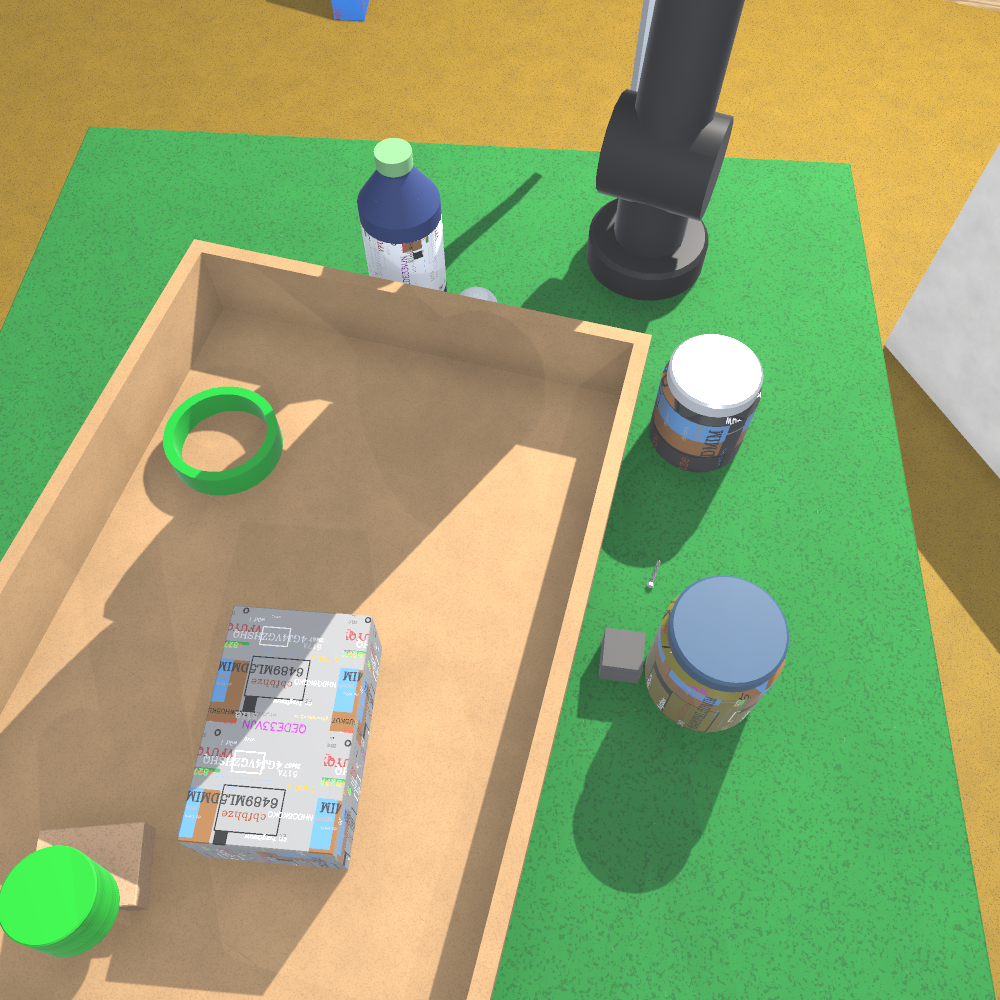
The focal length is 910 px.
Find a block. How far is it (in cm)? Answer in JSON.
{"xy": [622, 655], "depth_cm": 65.1}
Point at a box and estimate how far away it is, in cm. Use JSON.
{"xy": [285, 739], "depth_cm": 58.2}
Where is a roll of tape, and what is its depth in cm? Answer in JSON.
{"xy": [206, 409], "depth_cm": 77.5}
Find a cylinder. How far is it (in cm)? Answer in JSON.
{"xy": [58, 902], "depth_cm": 52.4}
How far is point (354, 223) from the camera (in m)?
0.901
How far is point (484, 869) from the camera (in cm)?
60.5
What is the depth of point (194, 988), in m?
0.570
